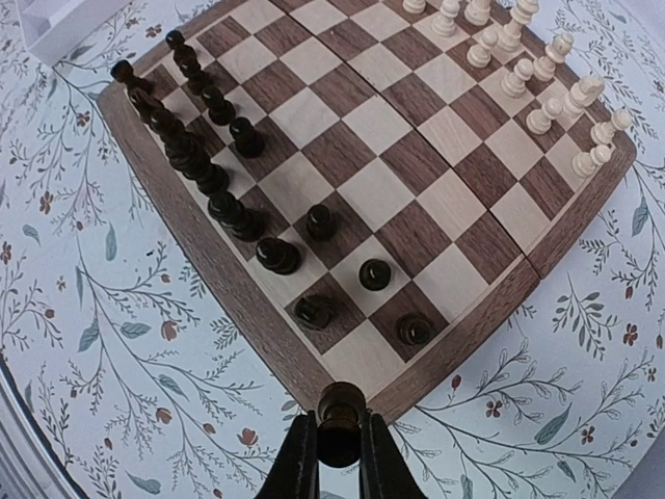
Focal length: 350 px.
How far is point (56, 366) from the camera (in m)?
0.194
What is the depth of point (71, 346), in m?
0.197
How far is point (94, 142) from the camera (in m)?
0.221
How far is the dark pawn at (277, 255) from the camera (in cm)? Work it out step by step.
Real size ≈ 1.3 cm
Edges: (271, 269), (285, 241)
Size in the image = √((285 - 271)² + (269 - 241)²) = 31 px
Distance = focal length · real size / size in the image = 350 · 1.3 / 31 = 14.7 cm
